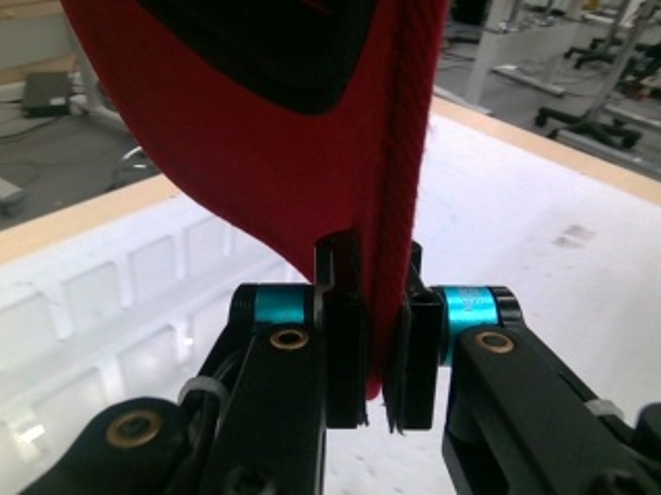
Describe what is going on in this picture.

A black gripper with teal bands is pinching a piece of red material with a black patch over a white table with a wood-coloured edge. A translucent panel or bin with a row of recessed shapes is on the left. Behind the table is a grey floor with wheeled bases and other equipment.

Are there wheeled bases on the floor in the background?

Yes, at the upper right.

So how far away from us is the red fabric at x=296, y=124 in this picture (centimetres)? Number only.

9

How far is point x=469, y=324 from where the picture was taken (centimetres)? Number only.

8

Find the distance between the red fabric at x=296, y=124 and point x=469, y=324. Report lengths in centimetres. Number only.

5

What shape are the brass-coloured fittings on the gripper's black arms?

They are round, like small rings.

